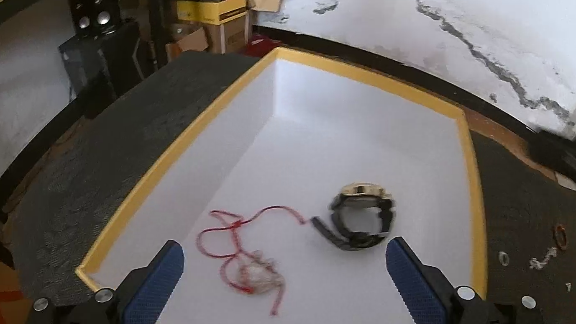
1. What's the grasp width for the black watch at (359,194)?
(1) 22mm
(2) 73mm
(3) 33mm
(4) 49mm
(2)
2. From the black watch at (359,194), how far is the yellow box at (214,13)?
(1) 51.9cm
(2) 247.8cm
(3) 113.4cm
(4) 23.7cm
(3)
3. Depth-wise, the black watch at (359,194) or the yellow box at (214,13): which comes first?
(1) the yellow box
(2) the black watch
(2)
